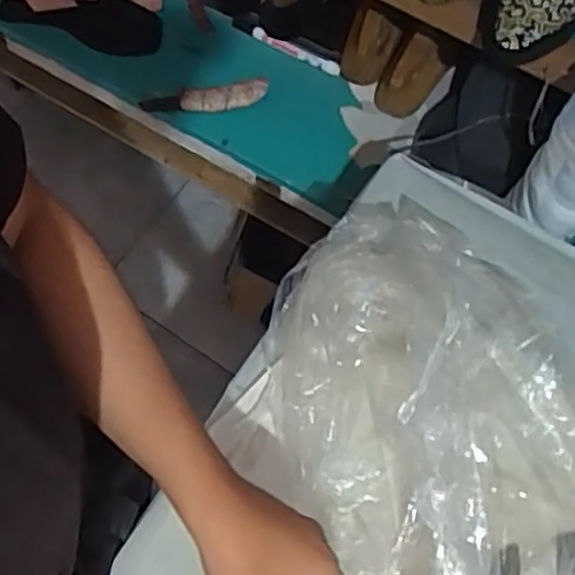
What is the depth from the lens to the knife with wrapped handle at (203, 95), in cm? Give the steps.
Edge pixels: (141, 109), (268, 88)
True span across the line of sight ≈ 15.3 cm
Apparent span = sqrt((268 - 141)^2 + (109 - 88)^2) = 129 px
Focal length ≈ 730 px
Depth = focal length * true span / apparent span = 730 * 15.3 / 129 = 86.6 cm
